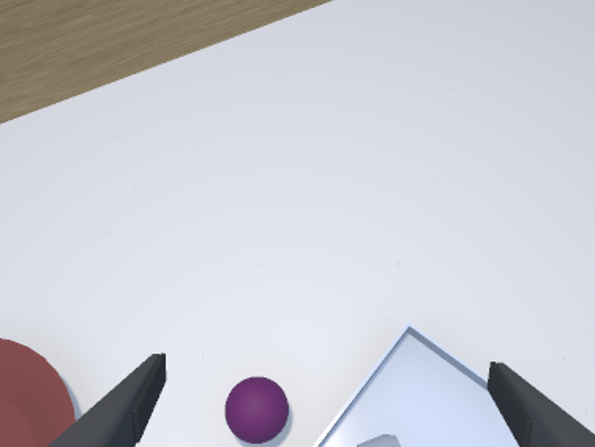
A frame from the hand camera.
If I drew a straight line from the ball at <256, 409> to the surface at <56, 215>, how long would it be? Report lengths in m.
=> 0.235m.
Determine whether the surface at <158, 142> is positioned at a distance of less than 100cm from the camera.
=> Yes.
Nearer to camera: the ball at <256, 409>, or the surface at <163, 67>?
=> The ball at <256, 409>.
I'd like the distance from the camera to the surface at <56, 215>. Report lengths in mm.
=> 449mm.
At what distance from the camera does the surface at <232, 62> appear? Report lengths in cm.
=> 51.9cm.
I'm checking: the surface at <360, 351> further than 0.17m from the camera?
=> Yes.
